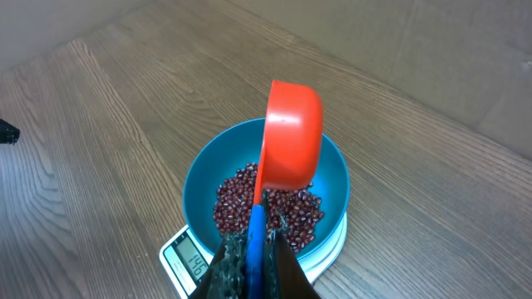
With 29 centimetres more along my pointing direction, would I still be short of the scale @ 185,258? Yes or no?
no
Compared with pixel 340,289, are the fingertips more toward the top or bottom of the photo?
top
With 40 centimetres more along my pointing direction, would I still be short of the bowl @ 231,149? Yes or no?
no
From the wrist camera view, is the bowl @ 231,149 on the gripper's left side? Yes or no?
yes
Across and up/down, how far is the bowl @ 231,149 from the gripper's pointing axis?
4.1 centimetres to the left, then 6.9 centimetres down
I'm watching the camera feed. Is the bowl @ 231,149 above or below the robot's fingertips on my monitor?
above
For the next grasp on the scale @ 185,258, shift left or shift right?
left
